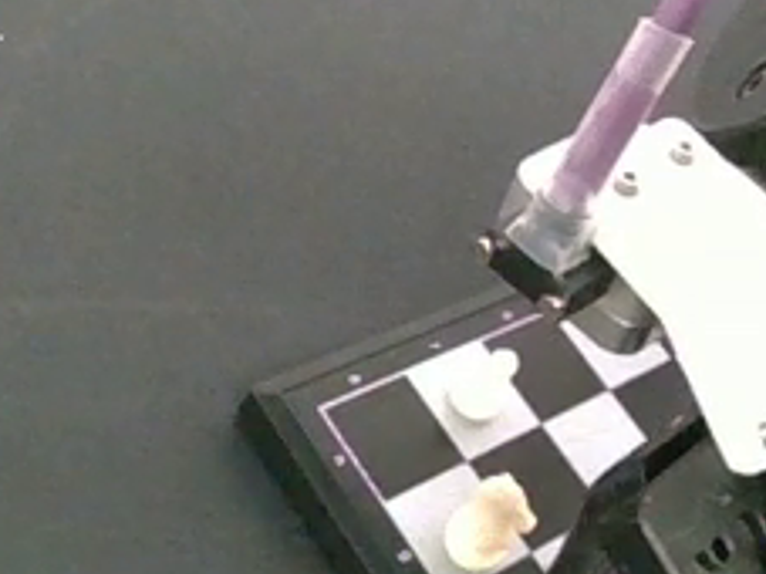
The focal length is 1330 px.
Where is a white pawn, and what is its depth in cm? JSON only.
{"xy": [480, 535], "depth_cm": 35.8}
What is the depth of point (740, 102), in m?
0.17
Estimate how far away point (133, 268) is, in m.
0.39
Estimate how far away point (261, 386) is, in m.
0.37
